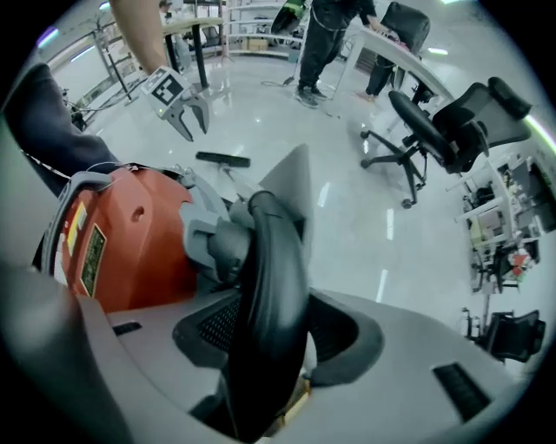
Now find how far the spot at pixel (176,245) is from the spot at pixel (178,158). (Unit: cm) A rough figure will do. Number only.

79

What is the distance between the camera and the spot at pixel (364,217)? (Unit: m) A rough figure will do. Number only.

0.59

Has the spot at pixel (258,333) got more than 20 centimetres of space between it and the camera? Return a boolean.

false

